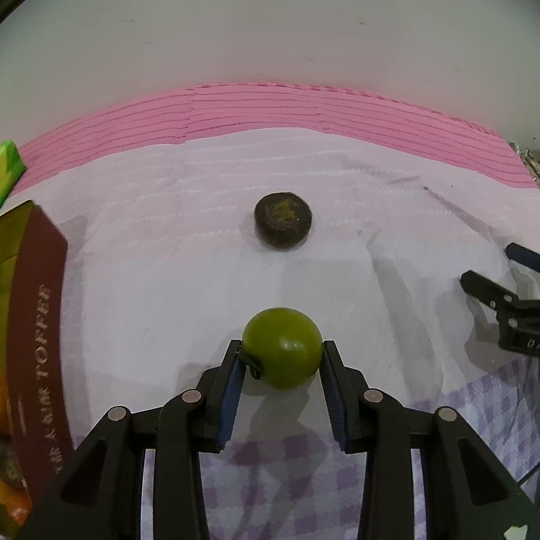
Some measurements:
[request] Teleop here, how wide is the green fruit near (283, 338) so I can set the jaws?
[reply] 2.9 centimetres
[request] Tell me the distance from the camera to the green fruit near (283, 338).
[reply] 10.2 centimetres
